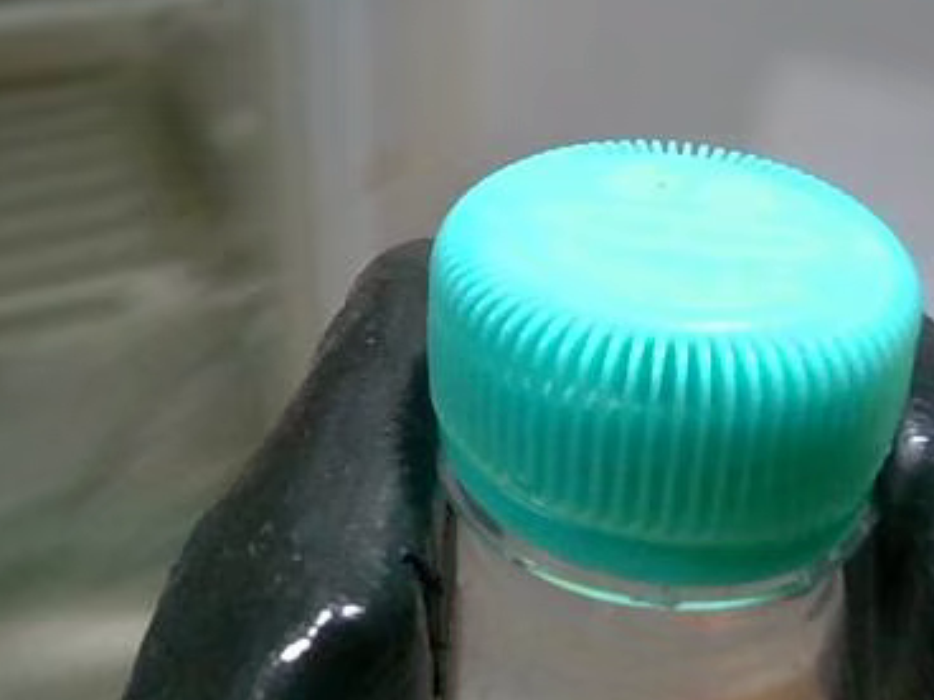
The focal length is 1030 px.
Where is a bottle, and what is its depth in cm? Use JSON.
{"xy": [663, 513], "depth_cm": 6.0}
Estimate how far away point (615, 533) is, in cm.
6.1
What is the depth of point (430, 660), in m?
0.06
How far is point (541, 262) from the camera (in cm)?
6.3
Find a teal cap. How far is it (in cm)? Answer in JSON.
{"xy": [676, 346], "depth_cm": 5.8}
